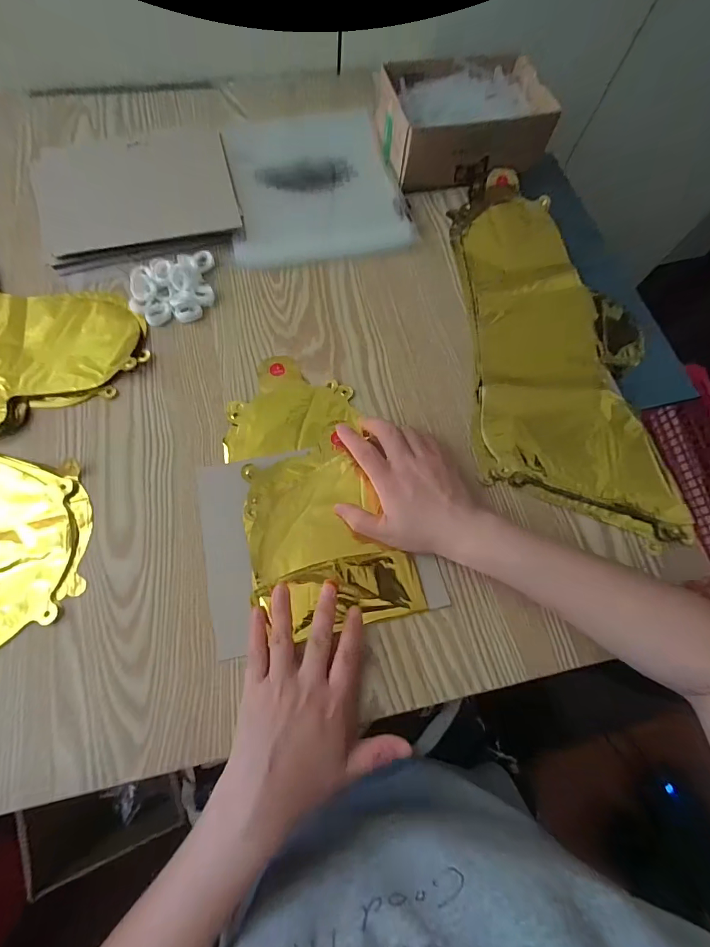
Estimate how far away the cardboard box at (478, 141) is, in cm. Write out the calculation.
Opposite edges: (374, 117), (560, 117)
Actual span ≈ 22.8 cm
Apparent span = 560 − 374 = 186 px
Focal length ≈ 410 px
Distance = focal length × actual span / apparent span = 410 × 22.8 / 186 = 50.3 cm
